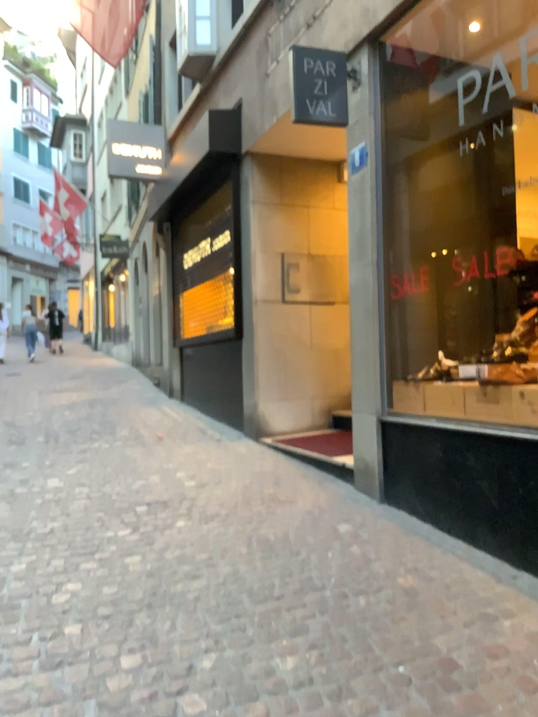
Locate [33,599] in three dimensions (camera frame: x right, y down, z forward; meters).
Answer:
(-1.03, 1.10, 2.66)

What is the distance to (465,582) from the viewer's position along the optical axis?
2.78m

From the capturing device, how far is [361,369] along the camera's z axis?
13.7 ft

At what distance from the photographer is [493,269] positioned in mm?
4410

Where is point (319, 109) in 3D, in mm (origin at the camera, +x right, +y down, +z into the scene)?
(349, -1634, 4082)

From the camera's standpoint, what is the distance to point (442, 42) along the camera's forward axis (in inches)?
164

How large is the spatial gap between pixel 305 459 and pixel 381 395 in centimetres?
118

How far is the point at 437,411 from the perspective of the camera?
11.6 ft

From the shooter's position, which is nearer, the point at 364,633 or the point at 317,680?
the point at 317,680

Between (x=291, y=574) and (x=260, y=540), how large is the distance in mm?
456

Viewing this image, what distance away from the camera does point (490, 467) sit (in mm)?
3076

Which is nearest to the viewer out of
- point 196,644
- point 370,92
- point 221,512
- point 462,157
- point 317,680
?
point 317,680

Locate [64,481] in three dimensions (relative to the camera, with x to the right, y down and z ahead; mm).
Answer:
(-1468, 947, 4355)

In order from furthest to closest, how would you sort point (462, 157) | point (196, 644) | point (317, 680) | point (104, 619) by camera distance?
point (462, 157) > point (104, 619) > point (196, 644) > point (317, 680)

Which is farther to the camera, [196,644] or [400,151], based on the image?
[400,151]

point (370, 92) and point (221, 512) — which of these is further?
point (370, 92)

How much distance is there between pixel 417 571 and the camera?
9.48ft

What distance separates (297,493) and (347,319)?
4.15 ft

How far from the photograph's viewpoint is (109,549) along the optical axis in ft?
10.6

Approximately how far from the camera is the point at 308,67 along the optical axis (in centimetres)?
407

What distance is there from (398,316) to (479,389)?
0.90 m

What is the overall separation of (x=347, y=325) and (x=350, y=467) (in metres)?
1.05

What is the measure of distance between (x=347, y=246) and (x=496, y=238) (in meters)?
1.17
